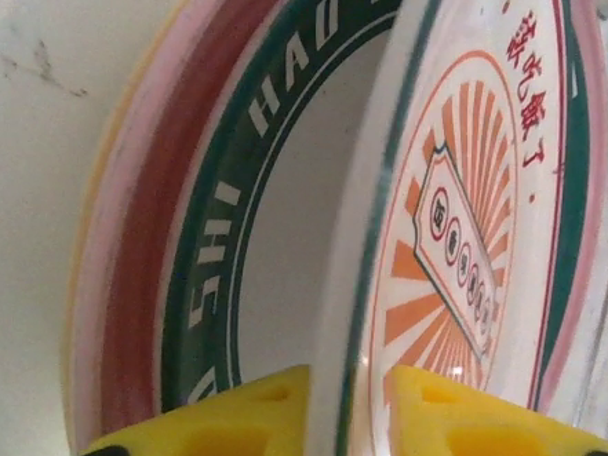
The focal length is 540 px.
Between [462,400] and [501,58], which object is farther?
[501,58]

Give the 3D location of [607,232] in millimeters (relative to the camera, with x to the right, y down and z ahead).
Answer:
(170, 2, 289)

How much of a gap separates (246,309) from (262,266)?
0.011 m

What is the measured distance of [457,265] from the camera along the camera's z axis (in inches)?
5.50

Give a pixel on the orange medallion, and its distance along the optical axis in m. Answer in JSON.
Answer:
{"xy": [477, 230], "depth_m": 0.148}

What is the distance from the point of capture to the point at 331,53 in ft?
0.436

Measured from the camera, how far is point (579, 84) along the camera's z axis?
174 millimetres

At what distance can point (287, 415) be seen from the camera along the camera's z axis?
0.241 ft

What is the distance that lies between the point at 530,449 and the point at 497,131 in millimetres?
100

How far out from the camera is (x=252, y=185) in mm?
127

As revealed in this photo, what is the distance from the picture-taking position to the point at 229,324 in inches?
5.13

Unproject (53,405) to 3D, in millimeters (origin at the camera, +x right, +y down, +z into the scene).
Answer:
(-52, 37, 116)

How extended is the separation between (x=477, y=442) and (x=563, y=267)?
15.4 centimetres

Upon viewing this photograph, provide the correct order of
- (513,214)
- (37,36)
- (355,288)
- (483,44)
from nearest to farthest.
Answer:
(355,288) → (37,36) → (483,44) → (513,214)

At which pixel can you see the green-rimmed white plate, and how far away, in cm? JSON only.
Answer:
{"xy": [222, 244], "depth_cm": 12.2}

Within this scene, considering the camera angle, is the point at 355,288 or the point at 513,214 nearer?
the point at 355,288

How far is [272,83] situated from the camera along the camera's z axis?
0.121 meters

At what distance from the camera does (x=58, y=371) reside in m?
0.115

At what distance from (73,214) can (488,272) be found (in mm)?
115
